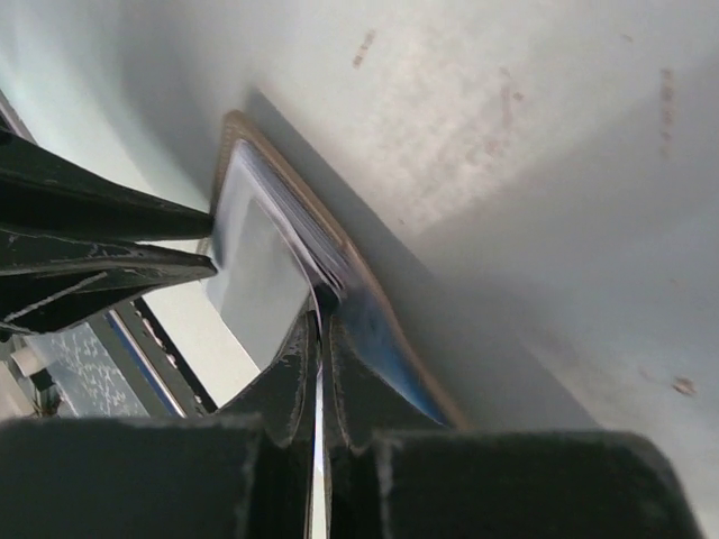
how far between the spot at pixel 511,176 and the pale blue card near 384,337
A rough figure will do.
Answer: 58 millimetres
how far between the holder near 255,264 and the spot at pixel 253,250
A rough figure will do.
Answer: 5 millimetres
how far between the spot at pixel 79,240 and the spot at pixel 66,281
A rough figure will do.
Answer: 23 millimetres
